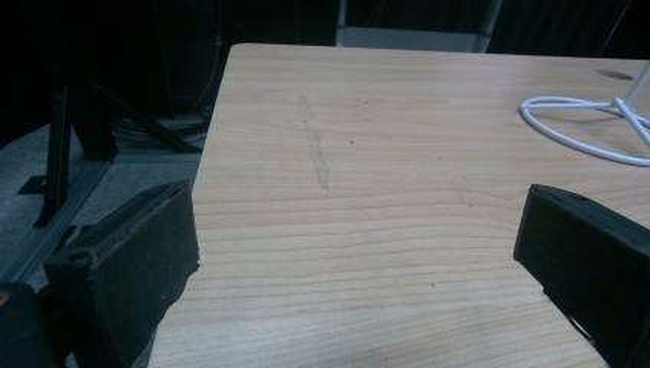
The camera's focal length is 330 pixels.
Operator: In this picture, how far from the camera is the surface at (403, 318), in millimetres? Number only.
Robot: 140
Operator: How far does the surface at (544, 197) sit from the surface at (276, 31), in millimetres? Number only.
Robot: 1674
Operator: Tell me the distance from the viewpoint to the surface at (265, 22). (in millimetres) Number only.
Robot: 1524
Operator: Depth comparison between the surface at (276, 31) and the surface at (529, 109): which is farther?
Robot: surface at (276, 31)
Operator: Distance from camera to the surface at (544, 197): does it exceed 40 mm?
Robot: Yes.
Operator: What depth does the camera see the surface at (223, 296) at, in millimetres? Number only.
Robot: 142
